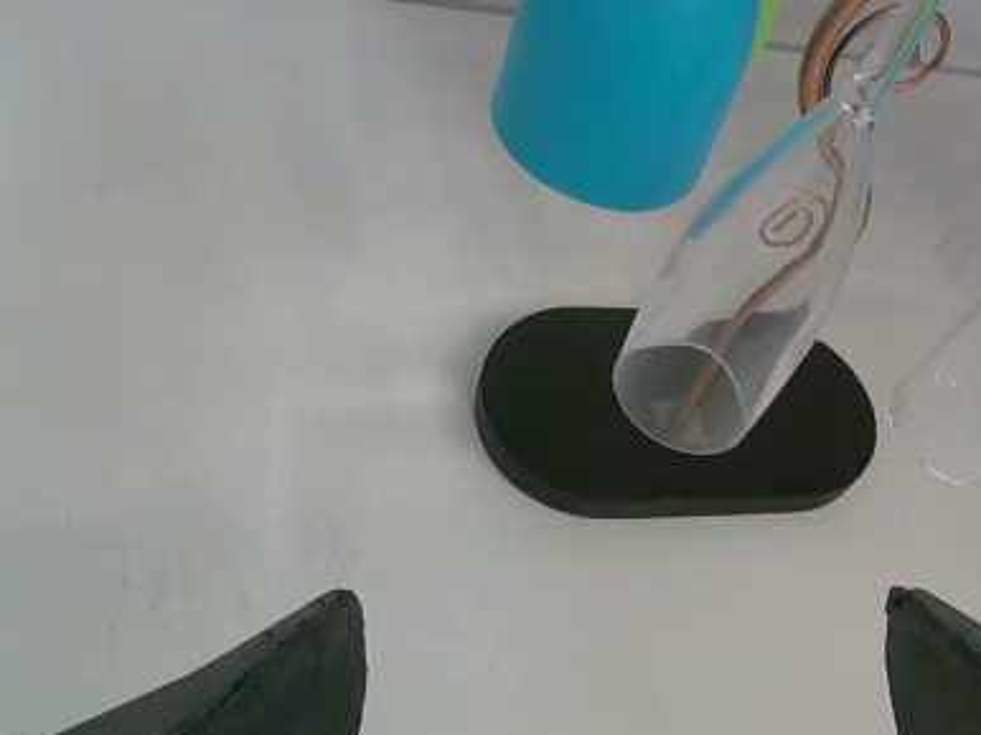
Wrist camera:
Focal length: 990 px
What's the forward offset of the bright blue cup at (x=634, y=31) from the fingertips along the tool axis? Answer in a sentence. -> Along the tool axis, the bright blue cup at (x=634, y=31) sits beyond the tool tip by 219 millimeters.
